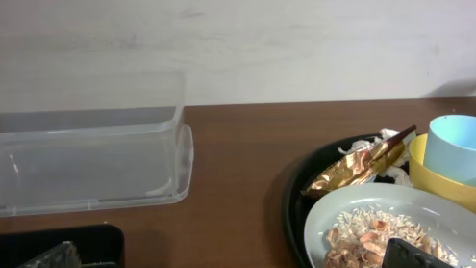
Is the part of the plate at pixel (x=463, y=231) lost if only the left half of the frame is kept?
Yes
Suppose two copies of the plate at pixel (x=463, y=231) slid sideways at the same speed in opposite directions. Which way, right or left, is the one that exits the photo first going?
Right
